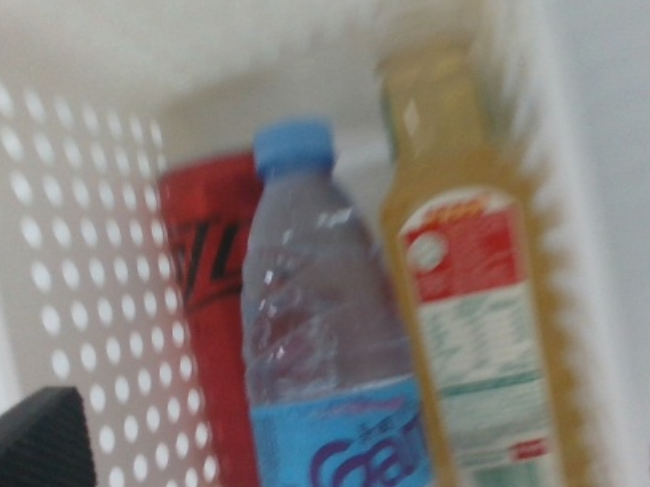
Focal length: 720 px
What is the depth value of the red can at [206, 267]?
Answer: Around 0.312 m.
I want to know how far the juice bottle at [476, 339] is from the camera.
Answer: Around 0.254 m.
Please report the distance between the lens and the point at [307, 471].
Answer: Around 0.240 m.
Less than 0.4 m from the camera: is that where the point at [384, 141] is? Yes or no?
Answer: Yes.
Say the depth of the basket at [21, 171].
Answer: Around 0.252 m.
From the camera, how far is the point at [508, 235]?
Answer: Around 0.250 m.
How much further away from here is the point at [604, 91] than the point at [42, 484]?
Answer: Around 0.213 m.
